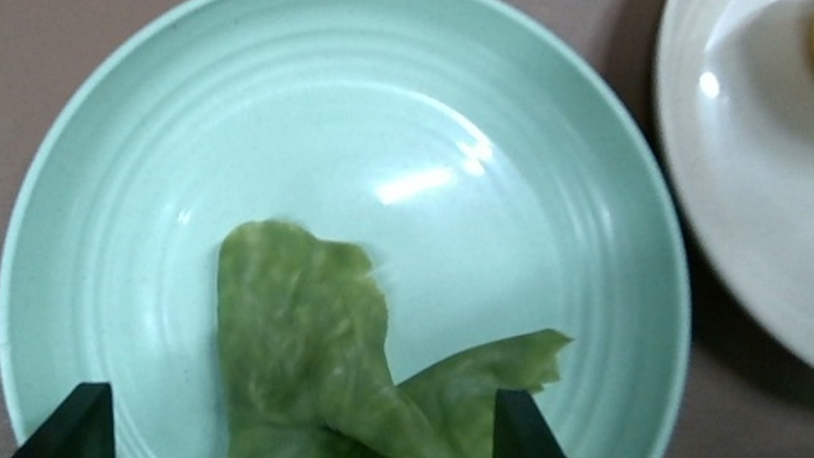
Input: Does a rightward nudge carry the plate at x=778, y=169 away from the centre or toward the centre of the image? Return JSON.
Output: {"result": "away from the centre"}
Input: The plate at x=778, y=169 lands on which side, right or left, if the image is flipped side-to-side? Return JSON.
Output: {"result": "left"}
